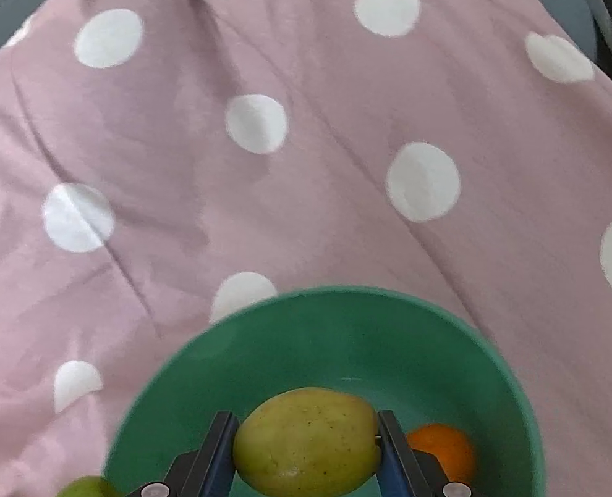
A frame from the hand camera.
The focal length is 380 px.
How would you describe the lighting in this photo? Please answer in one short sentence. The lighting is soft and fairly dim, without harsh shadows.
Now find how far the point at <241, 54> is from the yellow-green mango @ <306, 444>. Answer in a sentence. Between the yellow-green mango @ <306, 444> and the point at <241, 54>, the distance is 383 mm.
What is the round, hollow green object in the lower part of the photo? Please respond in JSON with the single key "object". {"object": "bowl"}
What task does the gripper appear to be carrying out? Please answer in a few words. Picking or placing fruit
